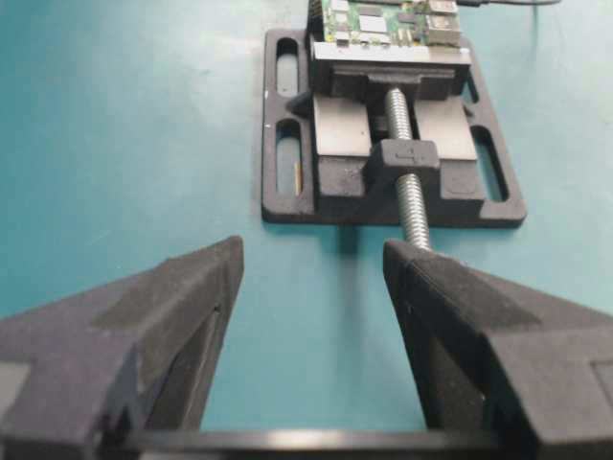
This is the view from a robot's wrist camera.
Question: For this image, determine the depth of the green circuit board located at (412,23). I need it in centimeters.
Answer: 41 cm

